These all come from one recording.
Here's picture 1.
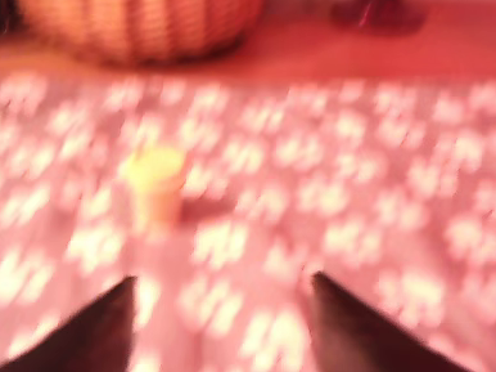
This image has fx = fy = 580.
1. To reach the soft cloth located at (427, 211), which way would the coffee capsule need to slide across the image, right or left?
right
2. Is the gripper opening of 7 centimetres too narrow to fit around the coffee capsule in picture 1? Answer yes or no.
no
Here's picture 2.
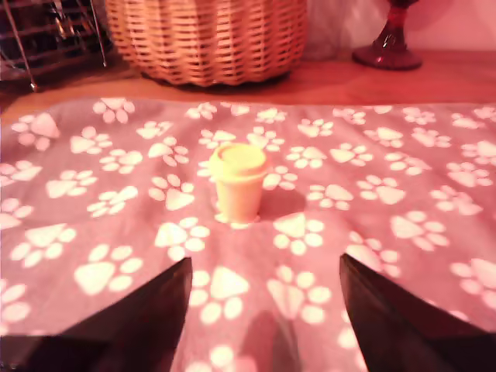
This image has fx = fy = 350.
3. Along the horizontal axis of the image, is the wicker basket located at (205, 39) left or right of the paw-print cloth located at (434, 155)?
left
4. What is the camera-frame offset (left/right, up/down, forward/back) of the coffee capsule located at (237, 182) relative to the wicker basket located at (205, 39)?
right 4 centimetres; down 14 centimetres; back 14 centimetres
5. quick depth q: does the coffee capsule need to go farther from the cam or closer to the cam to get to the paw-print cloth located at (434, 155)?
farther
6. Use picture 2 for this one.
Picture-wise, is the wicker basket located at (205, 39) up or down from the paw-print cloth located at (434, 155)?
up
